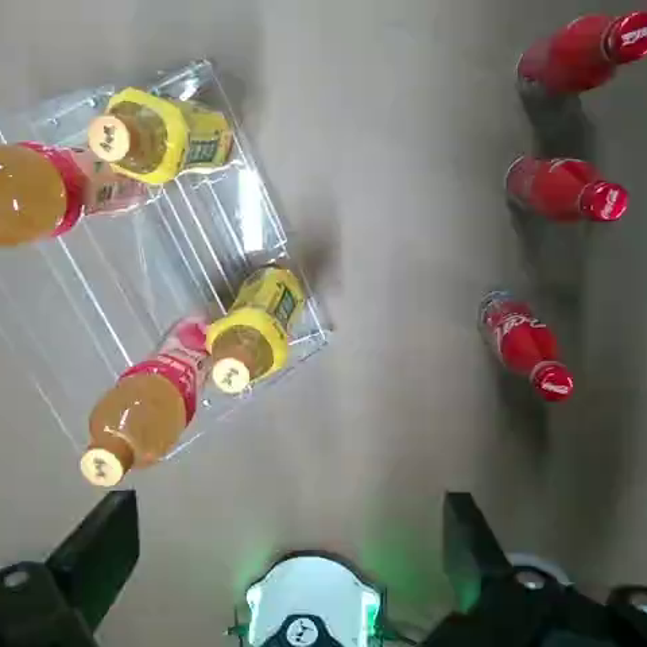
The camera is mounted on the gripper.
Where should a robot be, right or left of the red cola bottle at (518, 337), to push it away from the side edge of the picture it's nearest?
right
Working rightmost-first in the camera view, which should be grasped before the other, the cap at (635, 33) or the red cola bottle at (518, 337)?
the cap
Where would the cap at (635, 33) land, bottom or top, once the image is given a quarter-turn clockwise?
bottom
